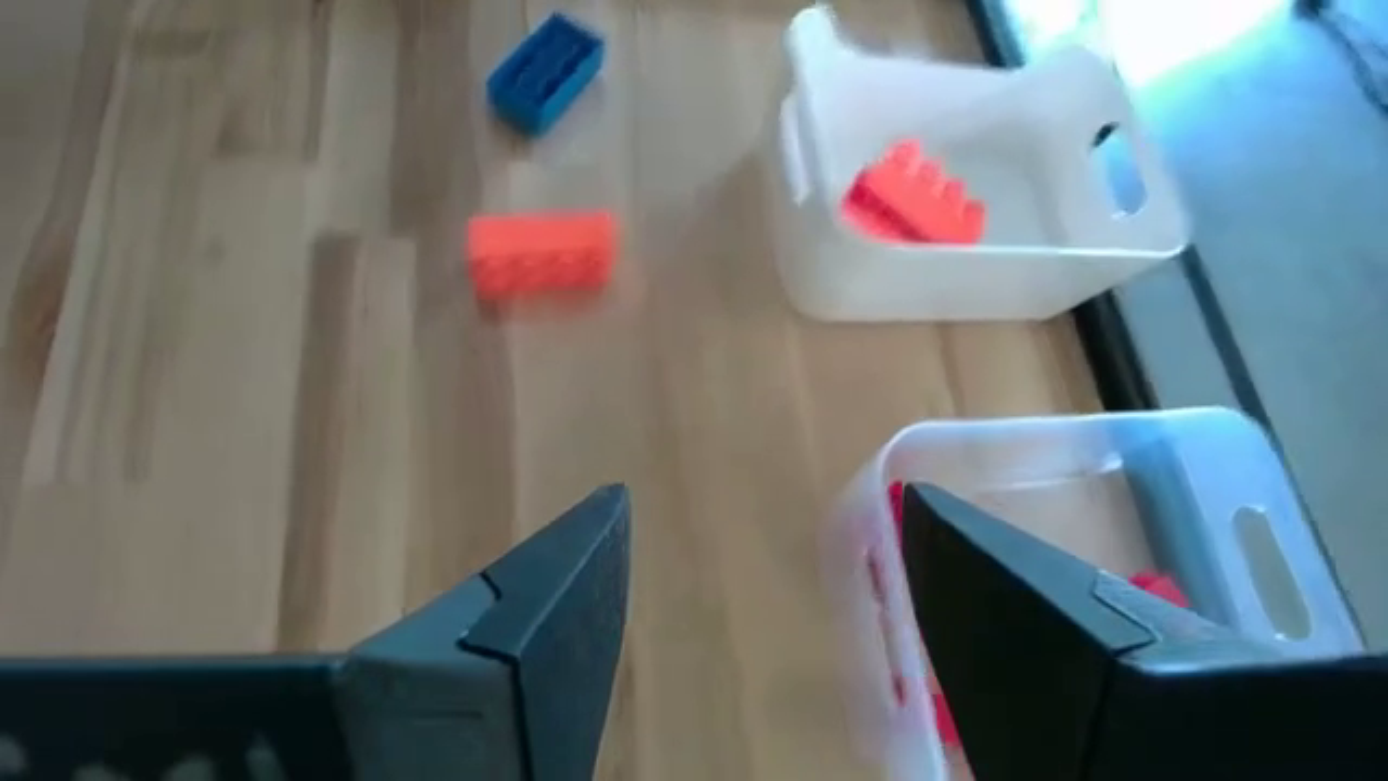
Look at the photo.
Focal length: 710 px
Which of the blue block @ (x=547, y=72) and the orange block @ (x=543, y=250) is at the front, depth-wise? the orange block
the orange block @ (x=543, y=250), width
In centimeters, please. 3.6 centimeters
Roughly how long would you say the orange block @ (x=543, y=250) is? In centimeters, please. 6.5 centimeters
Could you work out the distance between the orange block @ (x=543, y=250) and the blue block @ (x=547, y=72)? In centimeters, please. 11.2 centimeters
